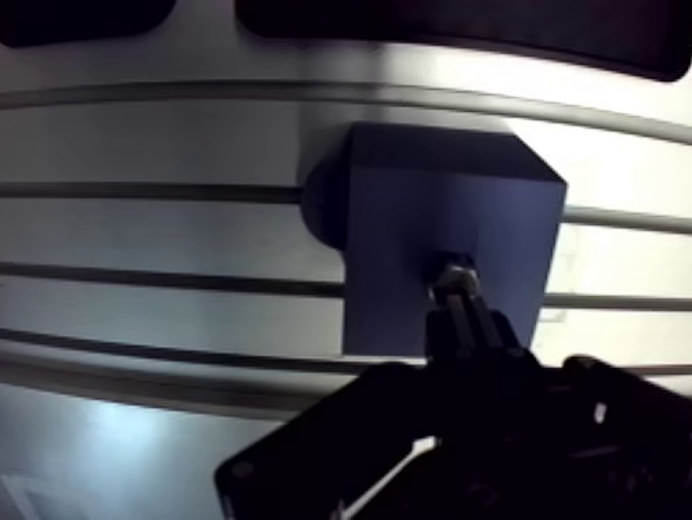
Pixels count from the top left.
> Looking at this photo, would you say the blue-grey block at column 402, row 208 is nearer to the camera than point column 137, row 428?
Yes
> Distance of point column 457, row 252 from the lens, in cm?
Approximately 18 centimetres
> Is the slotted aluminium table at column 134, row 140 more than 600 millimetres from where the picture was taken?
No
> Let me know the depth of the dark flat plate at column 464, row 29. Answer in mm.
Approximately 205 millimetres
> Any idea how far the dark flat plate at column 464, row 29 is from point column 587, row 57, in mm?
Approximately 54 millimetres
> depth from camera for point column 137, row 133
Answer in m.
Approximately 0.23 metres
